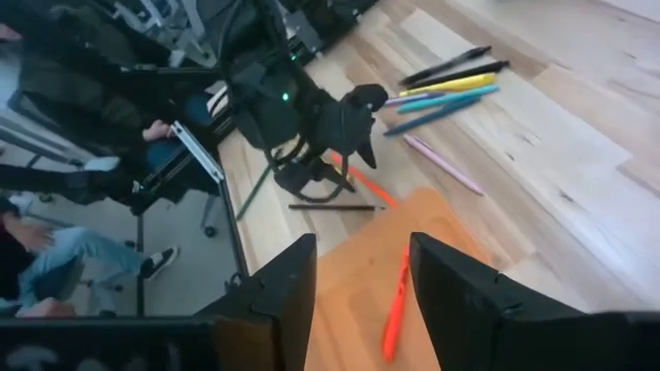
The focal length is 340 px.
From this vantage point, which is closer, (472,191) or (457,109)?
(472,191)

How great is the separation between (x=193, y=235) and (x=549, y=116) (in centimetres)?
208.0

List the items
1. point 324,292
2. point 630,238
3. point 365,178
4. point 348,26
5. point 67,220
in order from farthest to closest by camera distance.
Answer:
point 67,220 → point 348,26 → point 365,178 → point 324,292 → point 630,238

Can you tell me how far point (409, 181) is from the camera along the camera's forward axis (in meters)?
0.462

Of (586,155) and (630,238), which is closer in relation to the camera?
(630,238)

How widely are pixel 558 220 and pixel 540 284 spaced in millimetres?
71

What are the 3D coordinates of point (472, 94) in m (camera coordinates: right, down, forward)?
(0.197, -0.129, 0.462)

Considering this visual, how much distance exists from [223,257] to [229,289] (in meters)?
1.456

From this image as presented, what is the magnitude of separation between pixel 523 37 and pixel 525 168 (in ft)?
0.665

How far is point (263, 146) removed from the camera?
0.345 m

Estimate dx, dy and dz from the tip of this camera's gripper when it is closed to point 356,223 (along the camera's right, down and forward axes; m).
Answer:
(0.026, 0.033, 0.372)

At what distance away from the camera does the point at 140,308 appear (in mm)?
2085

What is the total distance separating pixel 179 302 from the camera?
1.914 m

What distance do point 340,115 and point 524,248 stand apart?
0.245 m

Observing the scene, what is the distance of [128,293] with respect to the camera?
84.25 inches

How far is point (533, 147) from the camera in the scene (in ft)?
1.288

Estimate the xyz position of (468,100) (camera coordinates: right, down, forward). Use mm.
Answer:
(191, -120, 461)

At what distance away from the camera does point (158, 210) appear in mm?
2454

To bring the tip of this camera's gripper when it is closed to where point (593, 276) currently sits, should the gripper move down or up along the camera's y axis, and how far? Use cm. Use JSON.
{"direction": "down", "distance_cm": 6.6}

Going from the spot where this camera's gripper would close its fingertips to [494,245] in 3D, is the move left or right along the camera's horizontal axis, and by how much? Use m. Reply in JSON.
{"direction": "right", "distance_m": 0.172}

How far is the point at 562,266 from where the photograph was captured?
331 mm

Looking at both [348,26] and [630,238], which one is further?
[348,26]

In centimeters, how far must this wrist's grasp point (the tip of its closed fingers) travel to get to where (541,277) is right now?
31.3

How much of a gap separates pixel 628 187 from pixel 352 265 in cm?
31.4

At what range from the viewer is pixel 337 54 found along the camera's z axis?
2.194ft

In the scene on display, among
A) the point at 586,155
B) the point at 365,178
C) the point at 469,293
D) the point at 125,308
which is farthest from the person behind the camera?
the point at 125,308

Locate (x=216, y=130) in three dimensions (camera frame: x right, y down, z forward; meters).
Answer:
(-0.264, -0.132, 0.768)
